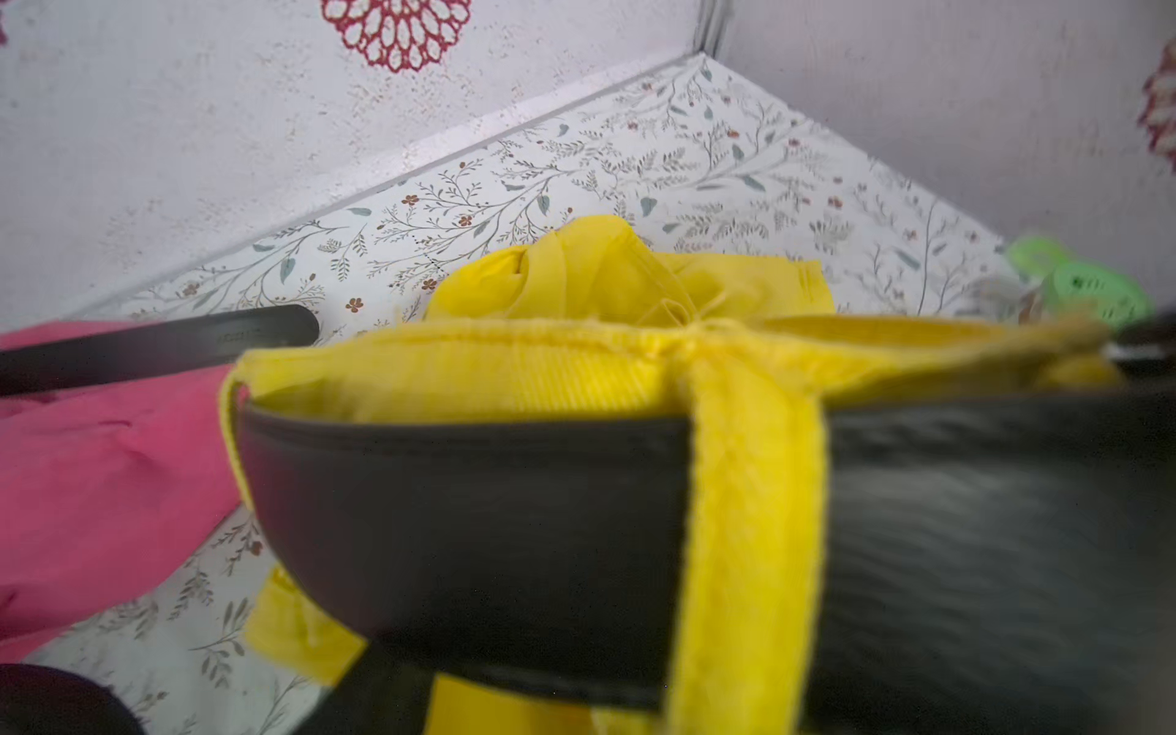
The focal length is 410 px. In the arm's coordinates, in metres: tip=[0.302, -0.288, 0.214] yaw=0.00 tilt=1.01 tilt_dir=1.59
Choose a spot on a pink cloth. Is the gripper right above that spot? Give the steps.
Pink cloth: at (116, 476)
Going straight down, the gripper lands at: (569, 618)
Offset right in the image ≈ -0.285 m
Offset up in the image ≈ 0.073 m
Image right, in the arm's axes = (cos(yaw), sin(yaw)) = (cos(0.00), sin(0.00)) = (1.000, 0.000)
Image up, in the arm's axes = (-sin(yaw), cos(yaw)) = (0.000, 1.000)
Move = offset right × image right + offset up × image up = -0.285 × (1.000, 0.000) + 0.073 × (0.000, 1.000) = (-0.285, 0.073) m
Goal = tip + move = (0.302, -0.288) + (-0.285, 0.073) = (0.017, -0.215) m
Length of the move = √((-0.285)² + 0.073²) = 0.294 m
Lined up (within 0.02 m)? 0.294 ≥ 0.02, so no
